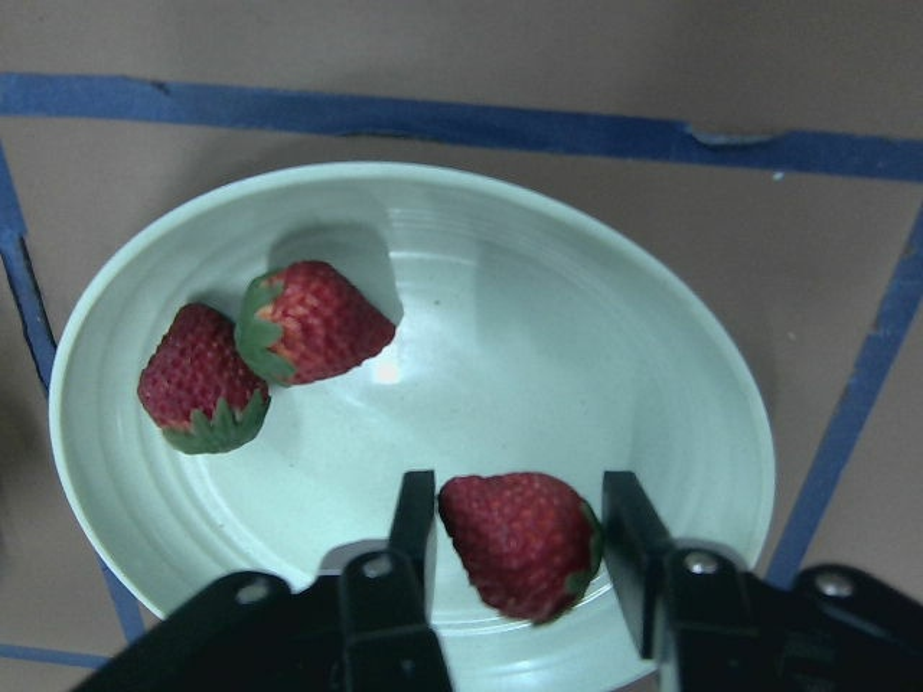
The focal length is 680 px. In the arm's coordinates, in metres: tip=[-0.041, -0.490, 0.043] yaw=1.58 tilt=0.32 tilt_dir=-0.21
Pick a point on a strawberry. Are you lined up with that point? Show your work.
Strawberry: pixel (527, 537)
Going straight down, the gripper lands at: (521, 507)
Offset right in the image ≈ 0.001 m
Offset up in the image ≈ 0.016 m (measured parallel to the ground, though from here the point appears below the landing spot)
Image right, in the arm's axes = (cos(yaw), sin(yaw)) = (cos(1.58), sin(1.58)) = (-0.009, 1.000)
Image up, in the arm's axes = (-sin(yaw), cos(yaw)) = (-1.000, -0.009)
Move = offset right * image right + offset up * image up = 0.001 * (-0.009, 1.000) + 0.016 * (-1.000, -0.009) = (-0.016, 0.001) m
Goal = tip + move = (-0.041, -0.490) + (-0.016, 0.001) = (-0.057, -0.489) m
Length of the move = sqrt((-0.016)^2 + 0.001^2) = 0.016 m
Lined up (within 0.02 m)? 0.016 < 0.02, so yes
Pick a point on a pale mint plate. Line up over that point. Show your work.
Pale mint plate: pixel (550, 352)
Going straight down, the gripper lands at: (521, 507)
Offset right in the image ≈ 0.006 m
Offset up in the image ≈ 0.022 m
Image right, in the arm's axes = (cos(yaw), sin(yaw)) = (cos(1.58), sin(1.58)) = (-0.009, 1.000)
Image up, in the arm's axes = (-sin(yaw), cos(yaw)) = (-1.000, -0.009)
Move = offset right * image right + offset up * image up = 0.006 * (-0.009, 1.000) + 0.022 * (-1.000, -0.009) = (-0.022, 0.006) m
Goal = tip + move = (-0.041, -0.490) + (-0.022, 0.006) = (-0.063, -0.484) m
Length of the move = sqrt((-0.022)^2 + 0.006^2) = 0.023 m
Lined up to begin with (within 0.02 m)? 0.023 >= 0.02, so no
